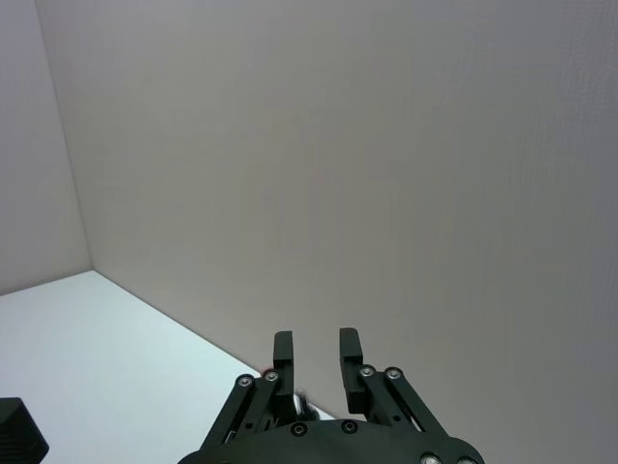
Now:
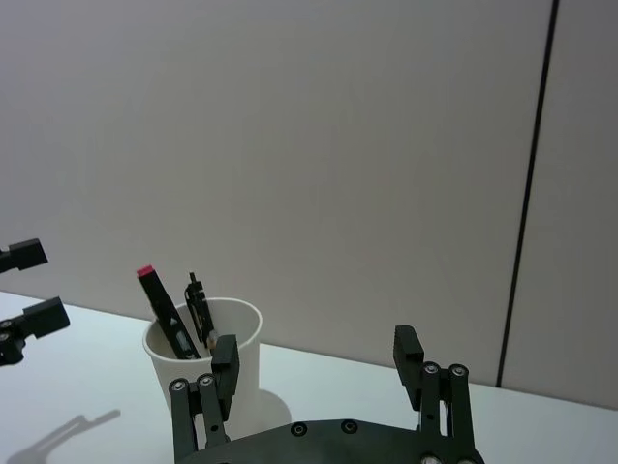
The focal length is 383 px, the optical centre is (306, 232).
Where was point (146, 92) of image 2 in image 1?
[288, 113]
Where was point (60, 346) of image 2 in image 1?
[172, 386]
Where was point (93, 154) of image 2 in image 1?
[227, 181]
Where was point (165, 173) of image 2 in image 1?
[299, 214]
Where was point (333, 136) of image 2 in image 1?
[564, 196]
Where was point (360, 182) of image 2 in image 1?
[608, 280]
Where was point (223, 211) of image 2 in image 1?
[365, 274]
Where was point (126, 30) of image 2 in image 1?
[272, 37]
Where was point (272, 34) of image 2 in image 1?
[474, 28]
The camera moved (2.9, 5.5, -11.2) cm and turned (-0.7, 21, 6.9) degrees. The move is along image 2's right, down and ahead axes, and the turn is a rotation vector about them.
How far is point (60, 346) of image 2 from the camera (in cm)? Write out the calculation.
Same point in image 1: (172, 386)
Lens distortion: small
With the camera's turn undone = (172, 386) rotated by (0.7, -21, -6.9) degrees = (10, 442)
Shift in y = 442 − 346 = 96 px
Pixels from centre = 442 − 232 = 210 px
Depth = (focal length × move down − pixels from centre × move ahead) / shift = (383 × 5.5 − 210 × (-11.2)) / 96 = (2106.5 − (-2352)) / 96 = 4458.5 / 96 = 46.4 cm
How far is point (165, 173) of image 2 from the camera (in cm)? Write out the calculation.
Same point in image 1: (299, 214)
Lens distortion: small
With the camera's turn undone = (299, 214) rotated by (0.7, -21, -6.9) degrees = (149, 218)
Shift in y = 218 − 173 = 45 px
Pixels from centre = 218 − 232 = -14 px
Depth = (focal length × move down − pixels from centre × move ahead) / shift = (383 × 5.5 − (-14) × (-11.2)) / 45 = (2106.5 − 156.8) / 45 = 1949.7 / 45 = 43.3 cm
